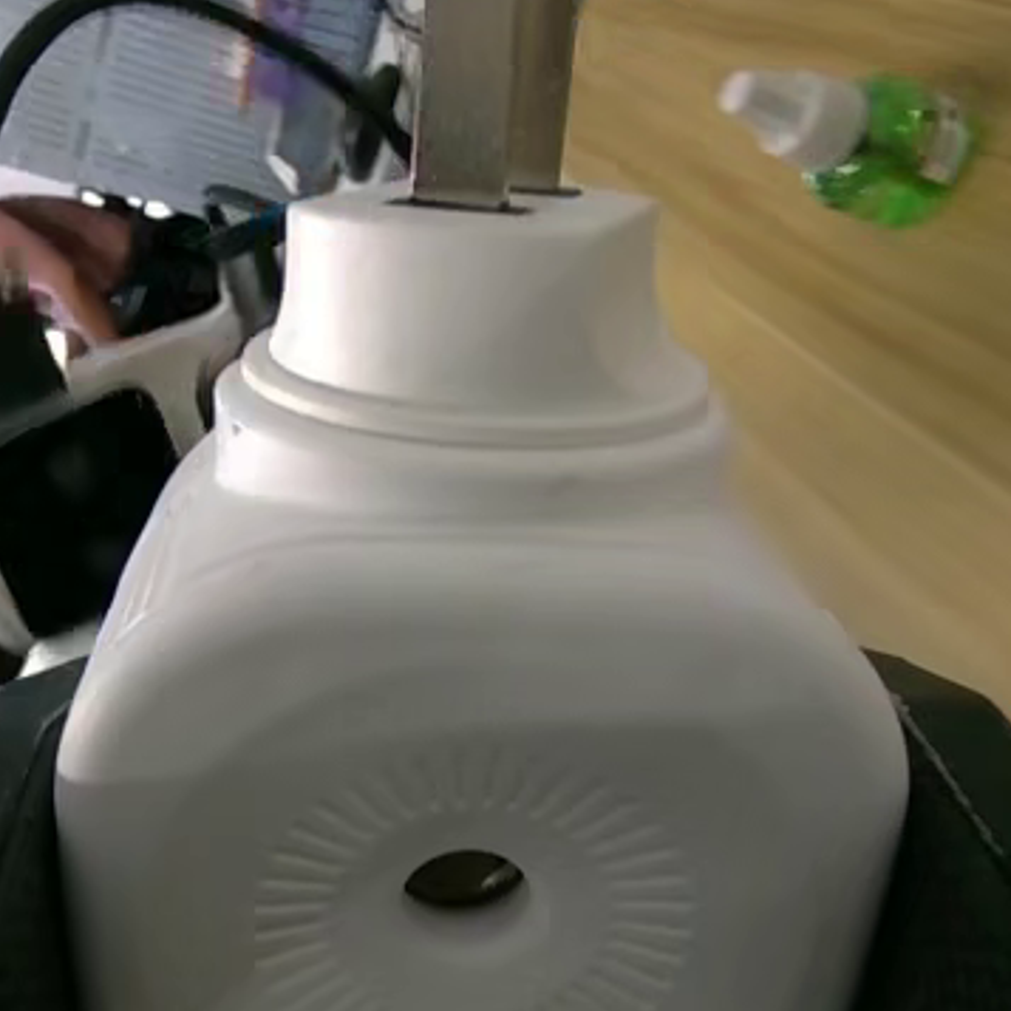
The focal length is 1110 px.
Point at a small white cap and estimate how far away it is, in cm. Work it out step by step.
Pixel: (808, 117)
Endpoints: (746, 121), (865, 121)
Apparent size = 865 - 746 = 119 px
Real size: about 3.7 cm
Depth = focal length * real size / apparent size = 1110 * 3.7 / 119 = 34.5 cm
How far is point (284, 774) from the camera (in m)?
0.069
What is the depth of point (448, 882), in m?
0.079
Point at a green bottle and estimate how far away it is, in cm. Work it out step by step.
Pixel: (876, 145)
Endpoints: (725, 81), (954, 179)
Apparent size = sqrt((954 - 725)^2 + (179 - 81)^2) = 249 px
Real size: about 8.1 cm
Depth = focal length * real size / apparent size = 1110 * 8.1 / 249 = 36.1 cm
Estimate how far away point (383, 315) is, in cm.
6.7
